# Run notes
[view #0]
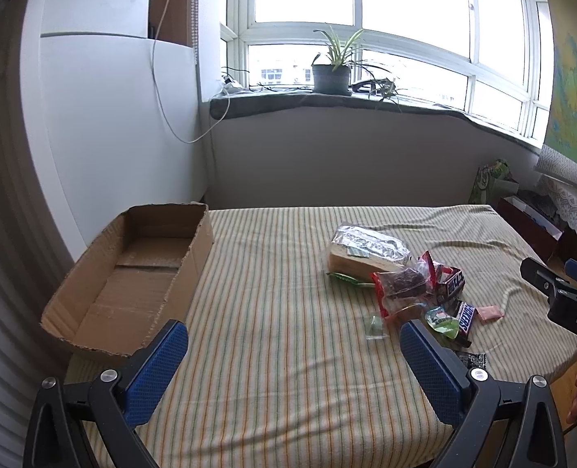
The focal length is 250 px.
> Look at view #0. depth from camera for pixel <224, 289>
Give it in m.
0.305 metres
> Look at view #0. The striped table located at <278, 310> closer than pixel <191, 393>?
no
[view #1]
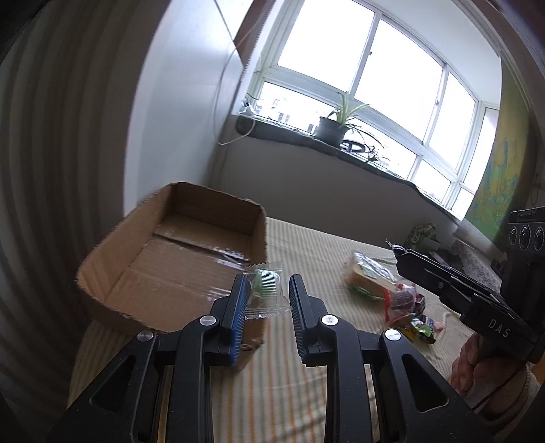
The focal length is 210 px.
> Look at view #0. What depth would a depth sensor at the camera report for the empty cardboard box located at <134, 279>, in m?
0.309 metres
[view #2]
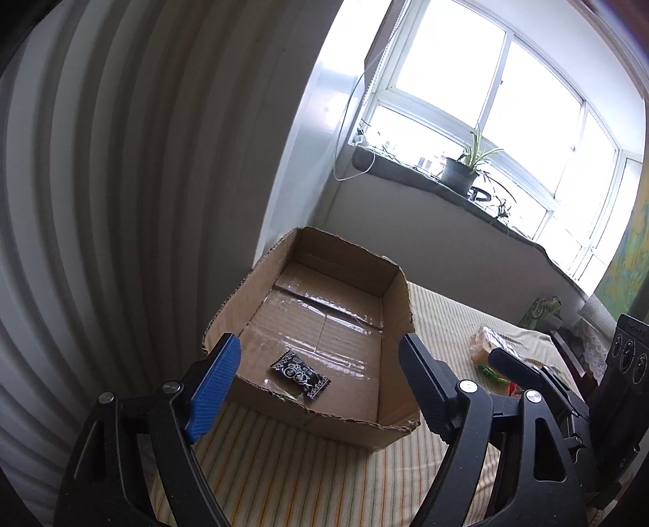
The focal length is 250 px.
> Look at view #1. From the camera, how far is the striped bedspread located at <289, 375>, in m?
0.171 metres
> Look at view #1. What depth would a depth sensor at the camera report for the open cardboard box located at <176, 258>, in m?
0.261 metres
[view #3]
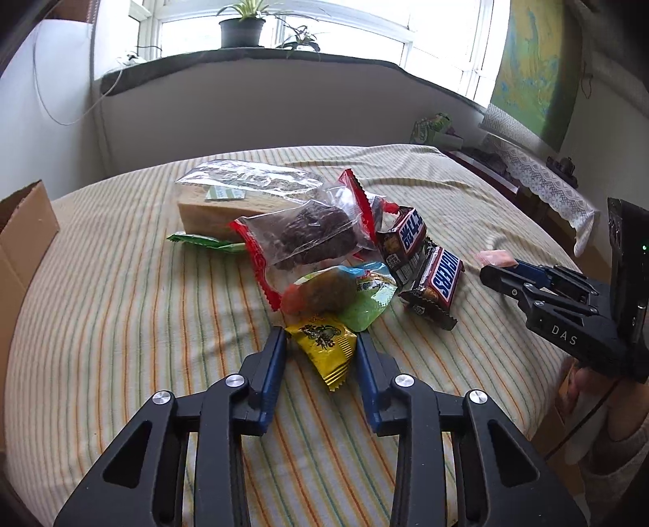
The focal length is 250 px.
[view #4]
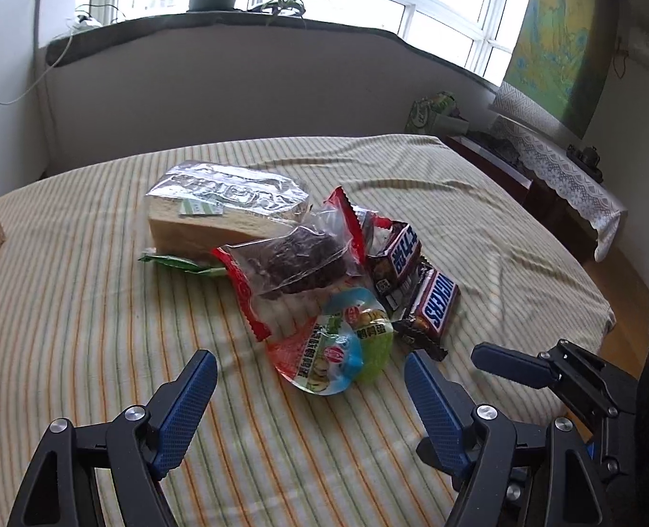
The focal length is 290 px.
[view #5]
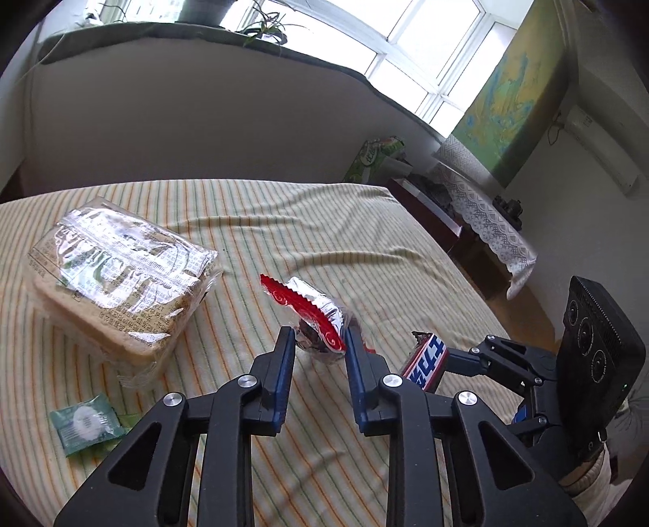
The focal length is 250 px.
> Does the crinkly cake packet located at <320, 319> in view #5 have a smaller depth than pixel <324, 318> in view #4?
yes
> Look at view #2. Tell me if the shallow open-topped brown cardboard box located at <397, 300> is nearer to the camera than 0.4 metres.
yes
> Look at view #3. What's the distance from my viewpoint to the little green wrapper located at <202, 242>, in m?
0.148 metres
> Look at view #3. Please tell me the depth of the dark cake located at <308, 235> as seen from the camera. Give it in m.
0.128 metres
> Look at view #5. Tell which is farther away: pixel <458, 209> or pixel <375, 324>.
pixel <458, 209>
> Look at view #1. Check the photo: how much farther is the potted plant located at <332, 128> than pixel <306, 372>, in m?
0.638 metres
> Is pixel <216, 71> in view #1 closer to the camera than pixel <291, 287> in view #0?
no
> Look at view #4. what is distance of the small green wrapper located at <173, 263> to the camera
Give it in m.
0.158 metres
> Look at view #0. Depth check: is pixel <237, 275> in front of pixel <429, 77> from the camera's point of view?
yes
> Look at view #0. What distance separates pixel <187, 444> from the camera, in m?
0.145 metres
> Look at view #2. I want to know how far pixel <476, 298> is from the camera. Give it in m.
0.899 metres
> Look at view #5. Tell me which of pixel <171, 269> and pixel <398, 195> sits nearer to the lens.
pixel <171, 269>
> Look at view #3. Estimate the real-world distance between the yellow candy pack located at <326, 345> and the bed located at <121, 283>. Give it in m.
0.142 metres
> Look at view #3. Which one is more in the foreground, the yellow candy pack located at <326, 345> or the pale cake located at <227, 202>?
the yellow candy pack
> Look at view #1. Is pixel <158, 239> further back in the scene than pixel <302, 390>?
yes
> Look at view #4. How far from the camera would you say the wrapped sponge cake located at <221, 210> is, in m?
0.173 metres
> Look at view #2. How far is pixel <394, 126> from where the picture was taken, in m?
1.316 metres
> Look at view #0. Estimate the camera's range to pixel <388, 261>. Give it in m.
0.295 metres
